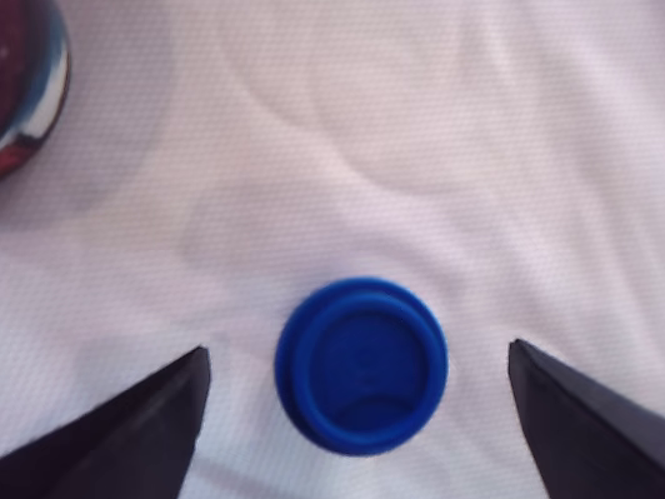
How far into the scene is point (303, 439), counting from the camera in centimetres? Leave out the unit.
17.7

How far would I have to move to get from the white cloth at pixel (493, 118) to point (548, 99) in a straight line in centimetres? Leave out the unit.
2.0

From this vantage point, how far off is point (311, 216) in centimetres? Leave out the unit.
17.1

